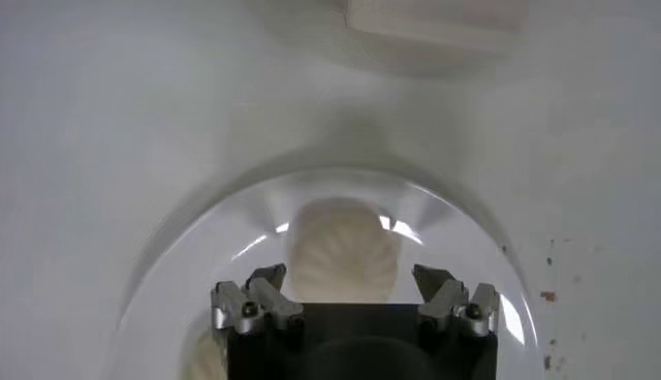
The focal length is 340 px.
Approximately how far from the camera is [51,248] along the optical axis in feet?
0.785

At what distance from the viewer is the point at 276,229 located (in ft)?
0.814

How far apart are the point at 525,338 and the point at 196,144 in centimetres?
30.0

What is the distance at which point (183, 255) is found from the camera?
233 mm

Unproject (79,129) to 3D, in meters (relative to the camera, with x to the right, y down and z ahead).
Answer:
(-0.186, -0.045, 0.244)

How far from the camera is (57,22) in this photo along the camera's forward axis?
0.246 m

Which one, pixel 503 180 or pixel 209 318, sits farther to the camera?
pixel 503 180

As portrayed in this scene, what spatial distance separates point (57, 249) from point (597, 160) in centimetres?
44.0

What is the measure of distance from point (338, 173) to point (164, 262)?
0.439ft

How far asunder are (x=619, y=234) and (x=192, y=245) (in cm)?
35.6

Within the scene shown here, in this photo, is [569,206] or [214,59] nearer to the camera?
[214,59]

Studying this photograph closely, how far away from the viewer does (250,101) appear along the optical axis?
0.260m

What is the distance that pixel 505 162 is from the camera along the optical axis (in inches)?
11.23

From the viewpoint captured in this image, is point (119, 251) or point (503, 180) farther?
point (503, 180)

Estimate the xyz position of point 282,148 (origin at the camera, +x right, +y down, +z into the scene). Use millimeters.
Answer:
(-40, -33, 262)

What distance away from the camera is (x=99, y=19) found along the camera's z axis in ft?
0.817

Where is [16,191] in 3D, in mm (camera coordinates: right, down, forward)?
(-226, 0, 238)

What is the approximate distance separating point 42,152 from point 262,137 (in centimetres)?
15.6

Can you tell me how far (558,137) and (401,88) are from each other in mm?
146

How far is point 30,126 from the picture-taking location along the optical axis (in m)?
0.241

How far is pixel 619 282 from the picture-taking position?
0.295 meters
